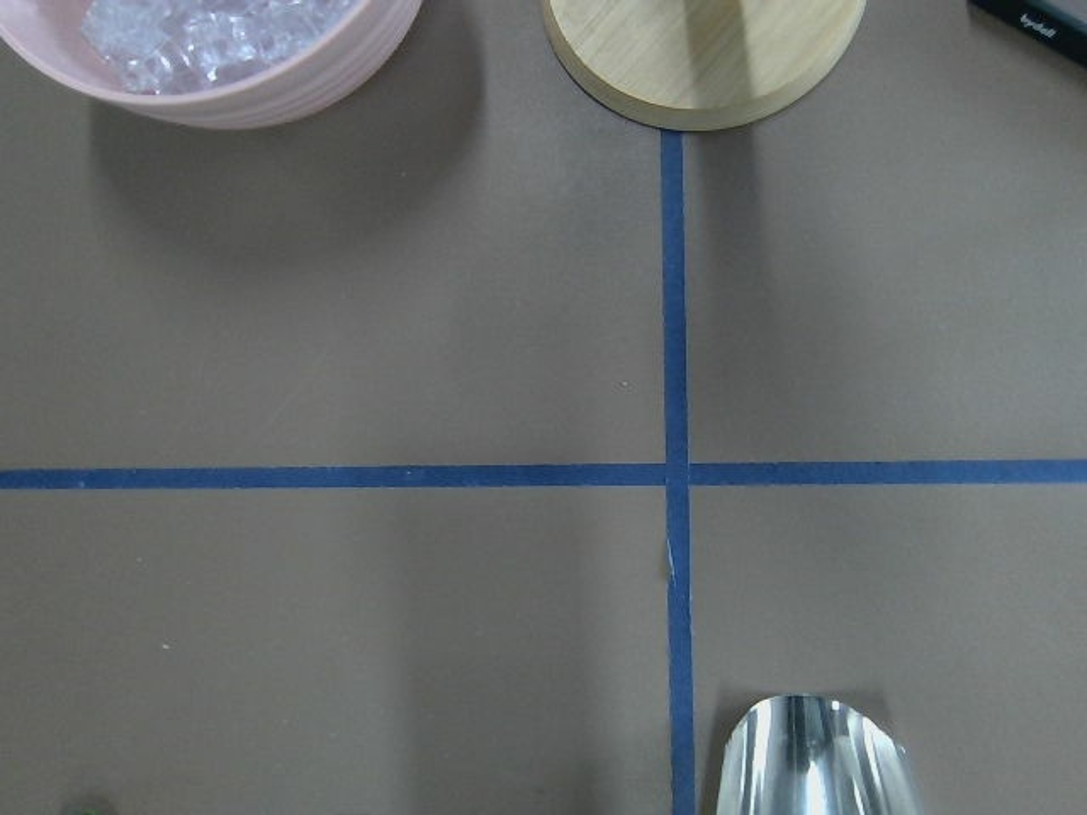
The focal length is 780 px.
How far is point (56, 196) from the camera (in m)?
0.402
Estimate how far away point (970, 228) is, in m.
0.348
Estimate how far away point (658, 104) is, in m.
0.357
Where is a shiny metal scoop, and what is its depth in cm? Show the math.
Location: (802, 754)
Edge pixels: (726, 755), (904, 755)
Size in the image = 904 − 726 = 178 px
Real size ≈ 7.3 cm
Distance = focal length × real size ÷ size in the image = 780 × 7.3 ÷ 178 = 32.0 cm
